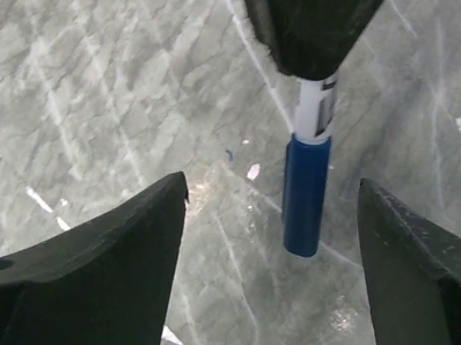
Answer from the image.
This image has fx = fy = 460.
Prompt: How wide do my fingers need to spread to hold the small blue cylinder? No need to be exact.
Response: 1 cm

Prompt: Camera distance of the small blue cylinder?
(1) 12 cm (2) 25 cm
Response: 1

